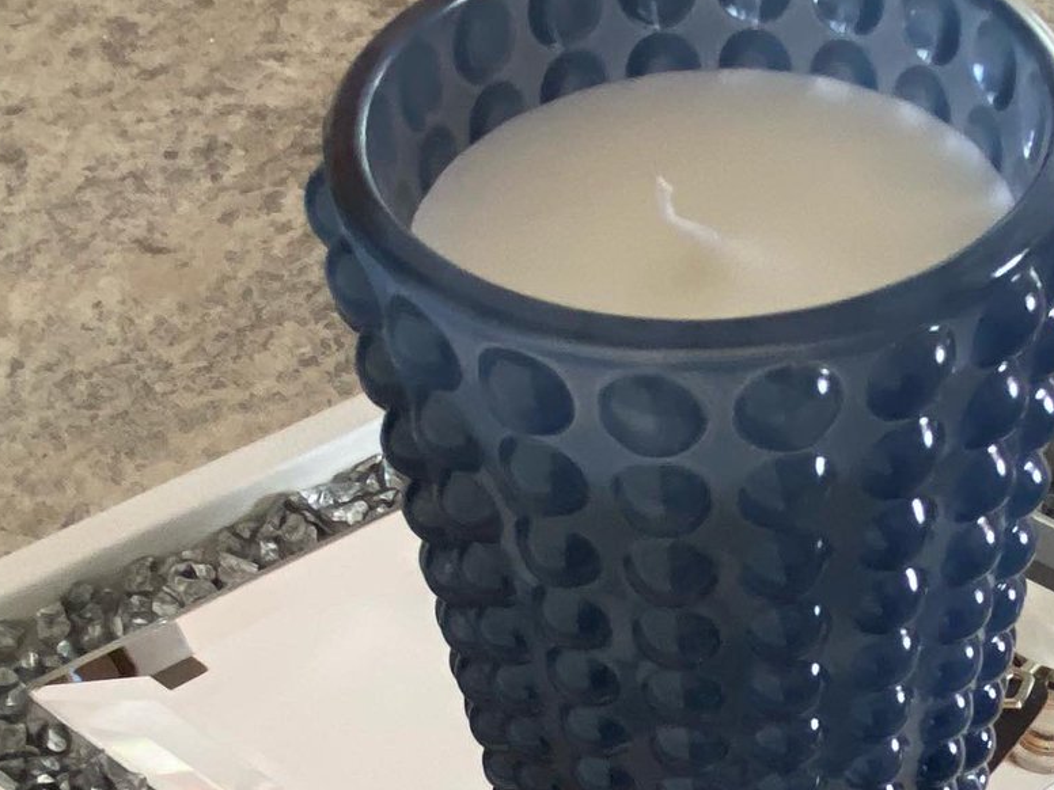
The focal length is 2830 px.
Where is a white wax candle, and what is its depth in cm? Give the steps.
Position in the image: (712, 197)
Opposite edges: (419, 207), (1001, 182)
Size in pixels = √((1001 - 419)² + (207 - 182)²) = 583 px
Actual size ≈ 7.2 cm
Depth = focal length · actual size / size in pixels = 2830 · 7.2 / 583 = 35.0 cm
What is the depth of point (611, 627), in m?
0.351
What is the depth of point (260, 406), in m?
0.505
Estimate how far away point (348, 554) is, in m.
0.463
